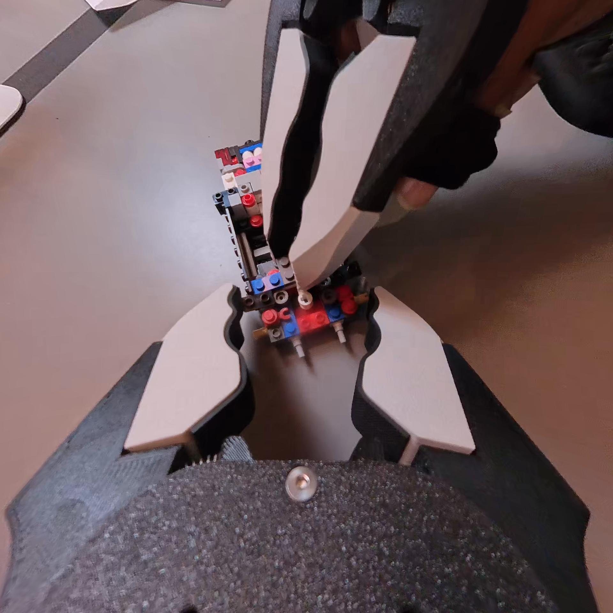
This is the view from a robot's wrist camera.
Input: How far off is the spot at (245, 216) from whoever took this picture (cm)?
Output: 16
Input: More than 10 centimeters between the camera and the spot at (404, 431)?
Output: no
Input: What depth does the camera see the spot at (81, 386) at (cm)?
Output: 15
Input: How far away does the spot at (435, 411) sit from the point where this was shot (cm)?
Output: 7
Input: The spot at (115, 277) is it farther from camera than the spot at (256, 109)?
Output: no
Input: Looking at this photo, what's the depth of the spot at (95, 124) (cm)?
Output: 22
